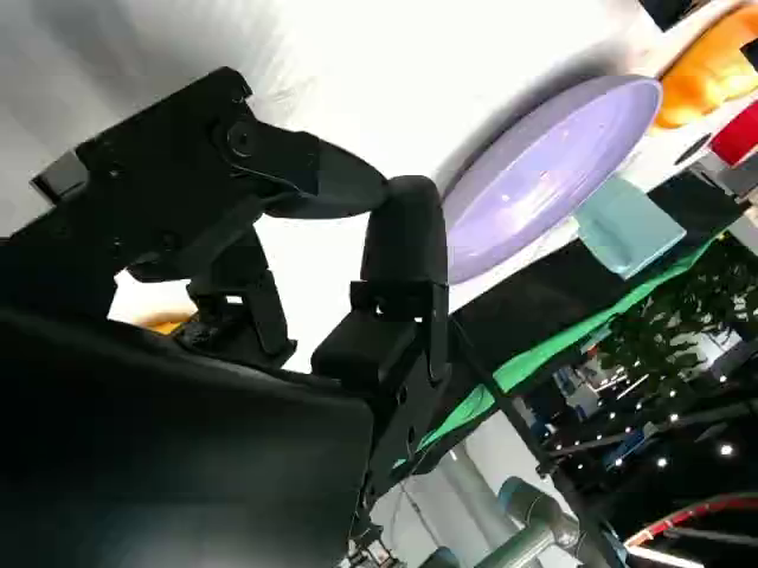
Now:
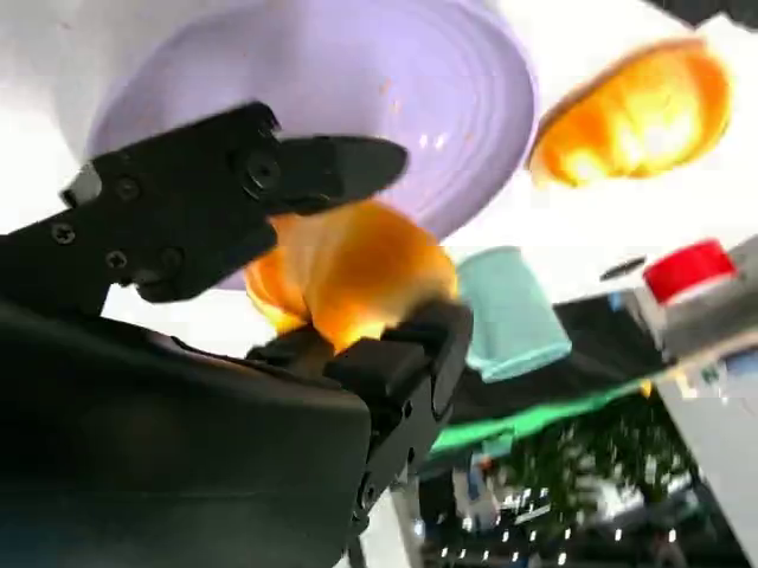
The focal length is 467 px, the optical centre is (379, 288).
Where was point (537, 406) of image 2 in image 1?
[637, 287]
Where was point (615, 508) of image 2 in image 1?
[714, 354]
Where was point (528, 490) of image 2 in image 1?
[621, 368]
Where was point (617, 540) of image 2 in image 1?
[723, 381]
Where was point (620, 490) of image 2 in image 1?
[714, 336]
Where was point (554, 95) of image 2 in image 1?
[651, 75]
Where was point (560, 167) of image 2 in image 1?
[665, 120]
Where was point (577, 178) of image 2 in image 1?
[680, 122]
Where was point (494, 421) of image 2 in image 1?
[603, 312]
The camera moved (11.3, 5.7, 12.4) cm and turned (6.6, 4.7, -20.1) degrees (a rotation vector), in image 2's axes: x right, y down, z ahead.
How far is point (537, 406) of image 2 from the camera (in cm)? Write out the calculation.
Match in image 1: (637, 287)
Lens distortion: small
Corrected for the turn = (637, 287) rotated by (-6.6, -4.7, 20.1) degrees = (570, 419)
Parallax in x = 570 - 537 = 33 px
Pixels from centre = 570 - 379 = 191 px
Depth = (focal length * move right - pixels from centre * move ahead) / parallax = (467 * 11.3 - 191 * 12.4) / 33 = (5277.1 - 2368.4) / 33 = 2908.7 / 33 = 88.1 cm
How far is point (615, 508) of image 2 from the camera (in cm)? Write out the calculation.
Match in image 1: (714, 354)
Lens distortion: small
Corrected for the turn = (714, 354) rotated by (-6.6, -4.7, 20.1) degrees = (620, 508)
Parallax in x = 620 - 615 = 5 px, too small to triangulate
Estimated depth: about 389.7 cm
